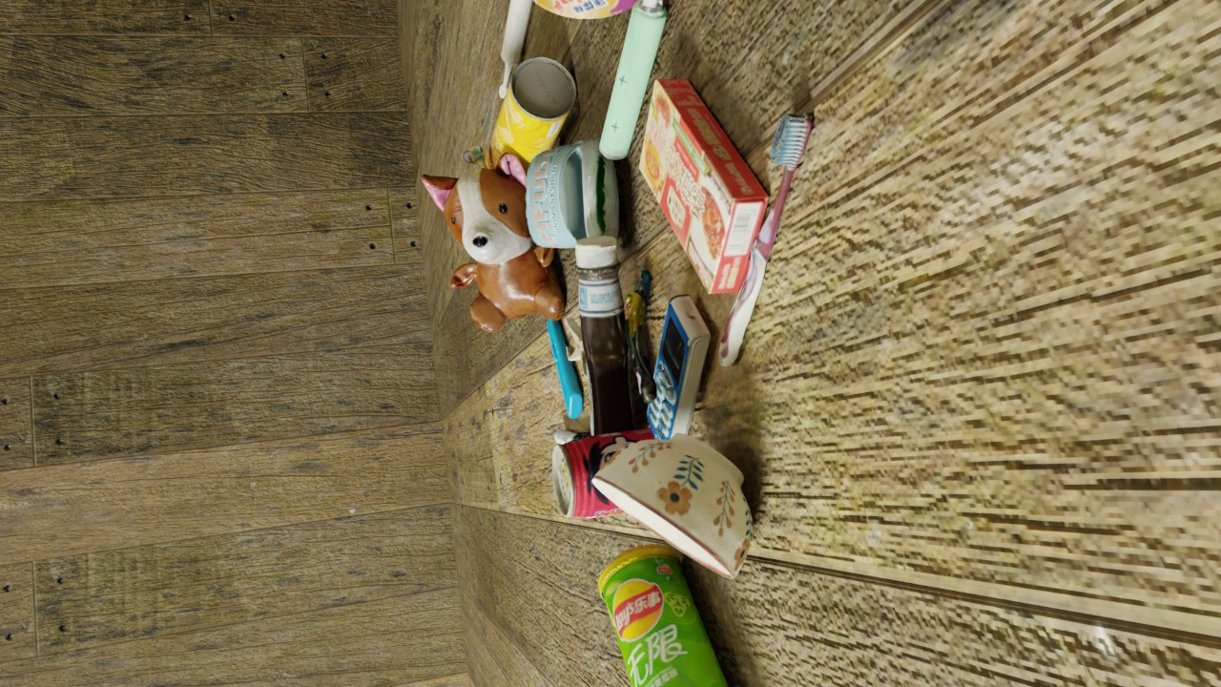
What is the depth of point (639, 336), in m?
0.68
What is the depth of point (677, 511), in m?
0.56
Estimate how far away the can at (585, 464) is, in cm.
72.0
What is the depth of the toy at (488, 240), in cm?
100.3
